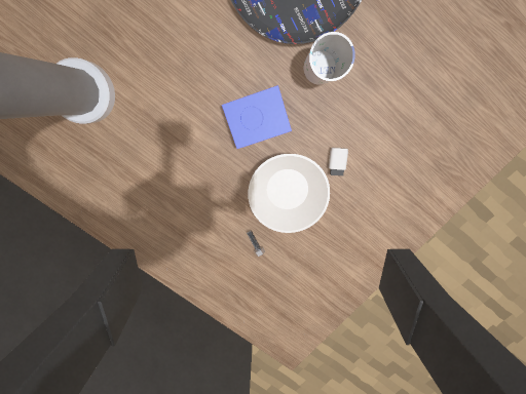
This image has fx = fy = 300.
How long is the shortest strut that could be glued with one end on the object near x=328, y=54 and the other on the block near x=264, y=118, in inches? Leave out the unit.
1.7
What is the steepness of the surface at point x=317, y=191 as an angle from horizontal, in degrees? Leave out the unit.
51
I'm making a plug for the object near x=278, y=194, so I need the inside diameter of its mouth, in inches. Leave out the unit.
4.6
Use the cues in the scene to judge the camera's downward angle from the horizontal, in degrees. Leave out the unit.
74
